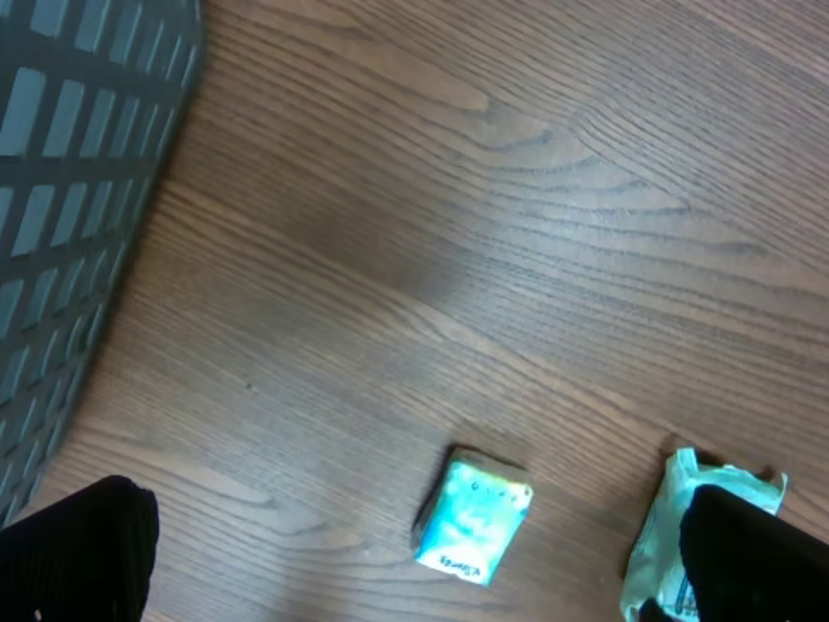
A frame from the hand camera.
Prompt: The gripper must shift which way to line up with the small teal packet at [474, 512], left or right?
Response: right

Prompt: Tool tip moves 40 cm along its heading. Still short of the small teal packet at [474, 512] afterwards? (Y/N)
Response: N

